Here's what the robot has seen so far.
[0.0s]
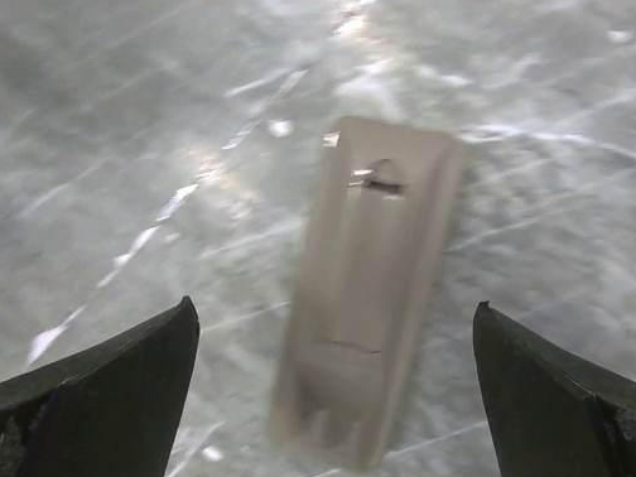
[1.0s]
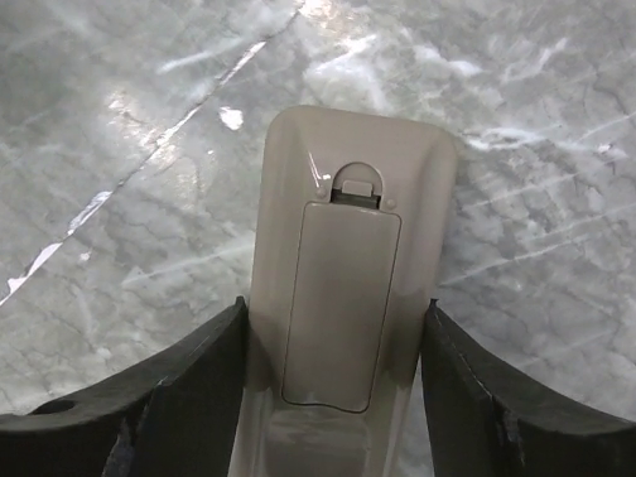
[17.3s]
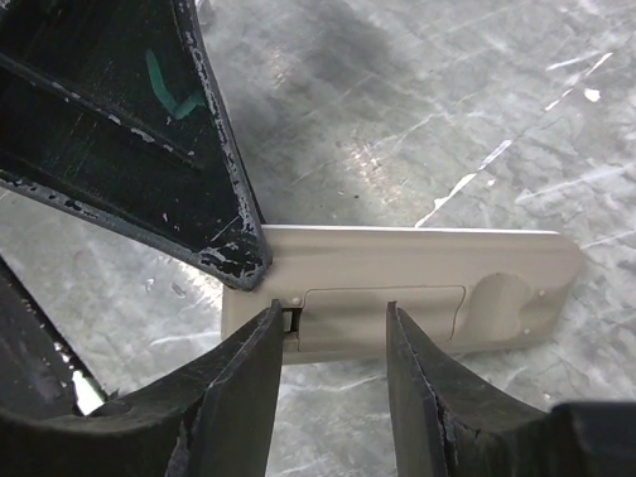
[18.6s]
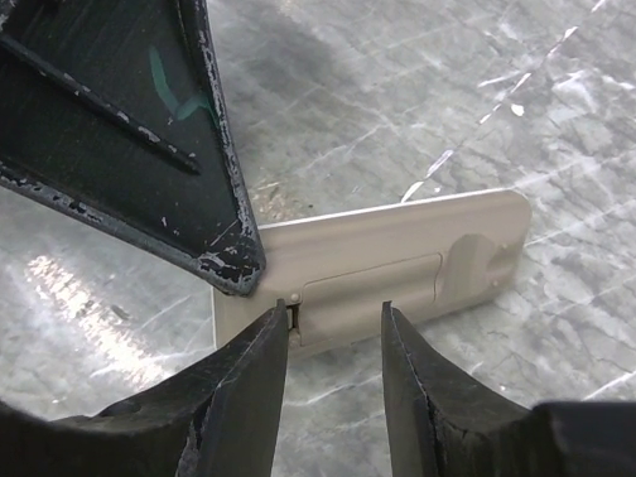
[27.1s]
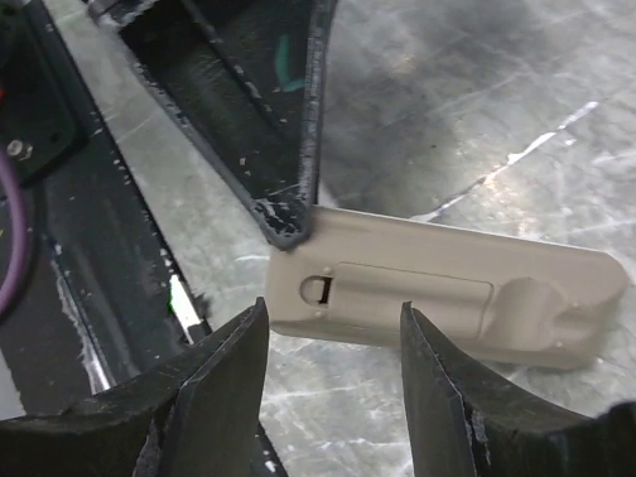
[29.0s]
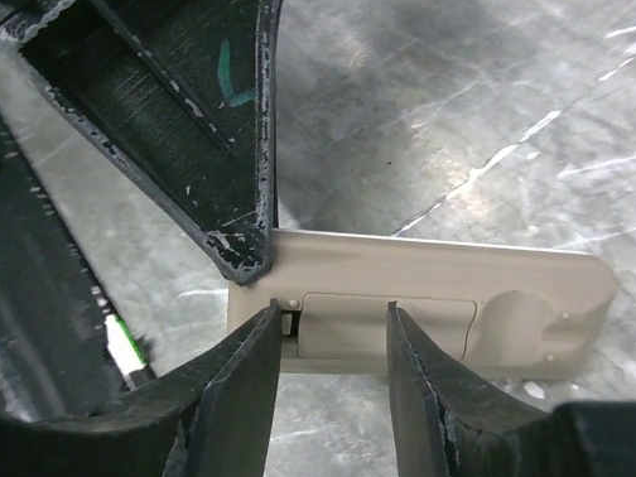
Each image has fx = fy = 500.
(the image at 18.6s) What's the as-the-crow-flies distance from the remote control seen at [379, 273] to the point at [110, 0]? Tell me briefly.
About 4.1 inches apart.
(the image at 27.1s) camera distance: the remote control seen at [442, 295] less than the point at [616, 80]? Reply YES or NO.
YES
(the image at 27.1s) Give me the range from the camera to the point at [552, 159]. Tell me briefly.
About 8.6 inches.
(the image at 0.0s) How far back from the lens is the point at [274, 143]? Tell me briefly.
Depth: 7.4 inches.
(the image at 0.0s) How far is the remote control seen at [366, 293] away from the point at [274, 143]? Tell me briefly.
Approximately 2.6 inches.
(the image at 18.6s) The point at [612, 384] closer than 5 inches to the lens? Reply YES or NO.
NO
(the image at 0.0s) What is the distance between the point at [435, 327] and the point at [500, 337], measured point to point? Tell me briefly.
About 2.9 inches, straight-line.
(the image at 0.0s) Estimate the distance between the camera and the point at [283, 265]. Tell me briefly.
Roughly 7.8 inches.
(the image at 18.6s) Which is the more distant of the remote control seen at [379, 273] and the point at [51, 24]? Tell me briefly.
The remote control seen at [379, 273], it's more distant.
